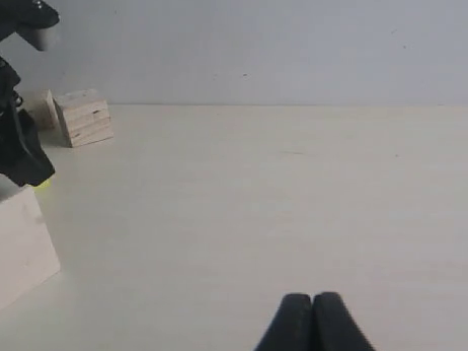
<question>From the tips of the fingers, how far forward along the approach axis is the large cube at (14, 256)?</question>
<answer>232 mm more.</answer>
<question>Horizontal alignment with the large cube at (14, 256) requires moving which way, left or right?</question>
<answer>Left, that's it.</answer>
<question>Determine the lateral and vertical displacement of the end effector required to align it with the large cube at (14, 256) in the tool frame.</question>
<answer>Shift 213 mm to the left and 100 mm down.</answer>
